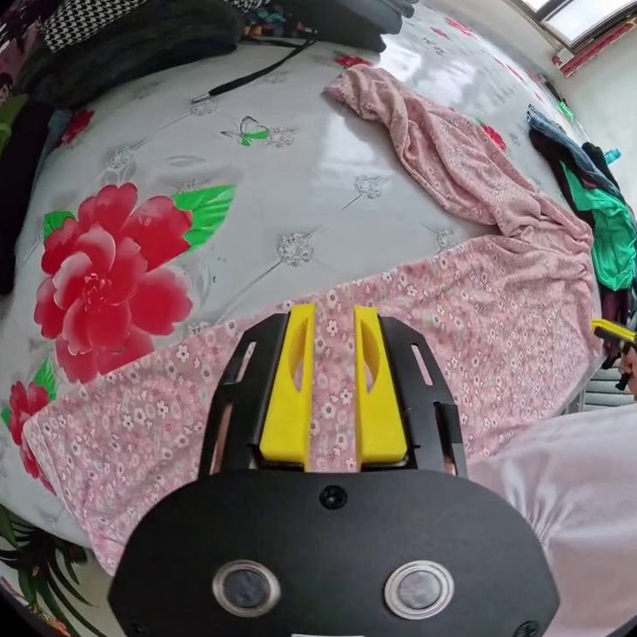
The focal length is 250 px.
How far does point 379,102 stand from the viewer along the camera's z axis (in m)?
0.242

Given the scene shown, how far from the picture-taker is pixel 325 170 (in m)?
0.224

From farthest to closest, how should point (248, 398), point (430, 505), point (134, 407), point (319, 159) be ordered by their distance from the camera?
point (319, 159)
point (134, 407)
point (248, 398)
point (430, 505)

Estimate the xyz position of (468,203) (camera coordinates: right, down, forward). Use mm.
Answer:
(194, -150, 260)

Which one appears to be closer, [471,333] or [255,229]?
[255,229]

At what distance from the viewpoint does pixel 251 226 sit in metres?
0.201

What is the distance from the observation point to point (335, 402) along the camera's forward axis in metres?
0.202

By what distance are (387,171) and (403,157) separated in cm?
3.7

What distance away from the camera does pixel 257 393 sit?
3.06 inches

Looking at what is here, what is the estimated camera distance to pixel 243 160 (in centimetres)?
20.5

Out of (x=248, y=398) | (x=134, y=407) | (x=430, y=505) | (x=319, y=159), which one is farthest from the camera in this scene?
(x=319, y=159)

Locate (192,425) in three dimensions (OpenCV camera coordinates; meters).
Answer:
(-0.102, 0.086, 0.174)

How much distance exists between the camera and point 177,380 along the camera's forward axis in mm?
176

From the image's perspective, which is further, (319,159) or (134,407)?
(319,159)

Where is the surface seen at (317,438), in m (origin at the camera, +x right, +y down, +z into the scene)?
(-0.002, 0.102, 0.197)

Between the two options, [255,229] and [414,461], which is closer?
[414,461]

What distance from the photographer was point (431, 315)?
0.233 metres

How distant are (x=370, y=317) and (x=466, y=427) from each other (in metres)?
0.222

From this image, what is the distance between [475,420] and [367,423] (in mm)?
246

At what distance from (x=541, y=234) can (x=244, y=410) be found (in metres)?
0.508

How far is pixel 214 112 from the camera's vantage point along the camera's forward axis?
20.3 cm

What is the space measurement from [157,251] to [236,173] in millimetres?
102

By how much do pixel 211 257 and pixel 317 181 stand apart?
12.5 centimetres
